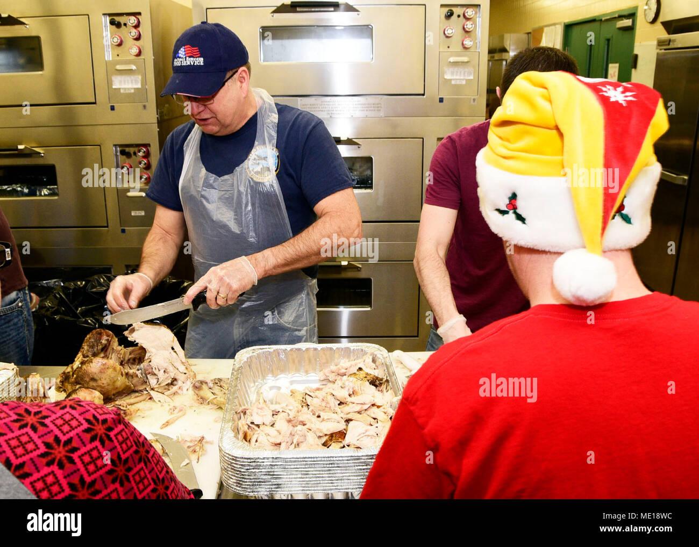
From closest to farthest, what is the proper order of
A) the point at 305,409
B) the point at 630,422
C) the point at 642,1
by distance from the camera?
the point at 630,422
the point at 305,409
the point at 642,1

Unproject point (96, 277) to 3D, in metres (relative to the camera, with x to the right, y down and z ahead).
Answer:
(-1.48, 0.02, 3.23)

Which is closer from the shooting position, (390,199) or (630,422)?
(630,422)

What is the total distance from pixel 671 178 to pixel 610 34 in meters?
1.92

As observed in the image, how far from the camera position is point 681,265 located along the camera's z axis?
4168 millimetres

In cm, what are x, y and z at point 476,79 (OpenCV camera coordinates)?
(85, -130, 371)

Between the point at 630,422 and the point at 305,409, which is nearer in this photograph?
the point at 630,422

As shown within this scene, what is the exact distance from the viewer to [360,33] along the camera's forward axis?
3660 millimetres

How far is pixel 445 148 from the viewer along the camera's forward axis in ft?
7.35

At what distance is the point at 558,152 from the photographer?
2.82ft

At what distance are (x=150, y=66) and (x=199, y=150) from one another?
5.22 ft

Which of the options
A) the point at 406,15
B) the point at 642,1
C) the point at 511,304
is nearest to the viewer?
the point at 511,304

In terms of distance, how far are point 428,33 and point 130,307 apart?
263cm

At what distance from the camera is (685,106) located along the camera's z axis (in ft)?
12.9

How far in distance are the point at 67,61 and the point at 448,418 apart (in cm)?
382

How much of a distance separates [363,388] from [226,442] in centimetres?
54

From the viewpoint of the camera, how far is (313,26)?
3641 millimetres

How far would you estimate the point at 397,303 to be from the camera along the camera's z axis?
3967 mm

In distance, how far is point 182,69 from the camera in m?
2.14

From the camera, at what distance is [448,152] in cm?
222

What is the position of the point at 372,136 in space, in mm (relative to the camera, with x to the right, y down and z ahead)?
(156, -935, 3764)

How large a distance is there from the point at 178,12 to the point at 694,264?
4.16 metres

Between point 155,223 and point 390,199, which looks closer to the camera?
point 155,223
